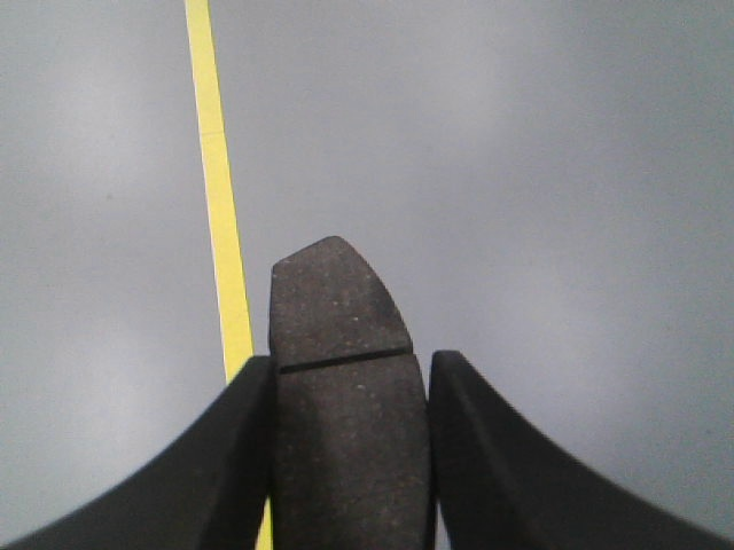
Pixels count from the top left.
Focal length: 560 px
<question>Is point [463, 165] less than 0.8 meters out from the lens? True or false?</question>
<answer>False.</answer>
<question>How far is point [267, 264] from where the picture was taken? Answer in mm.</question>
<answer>Approximately 1175 millimeters.</answer>
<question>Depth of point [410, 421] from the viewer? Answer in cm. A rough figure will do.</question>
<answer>Approximately 11 centimeters.</answer>
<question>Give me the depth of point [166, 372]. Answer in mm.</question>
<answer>Approximately 1065 millimeters.</answer>
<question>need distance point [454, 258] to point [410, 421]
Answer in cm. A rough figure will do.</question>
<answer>Approximately 112 centimeters.</answer>
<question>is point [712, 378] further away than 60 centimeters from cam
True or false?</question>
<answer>True.</answer>
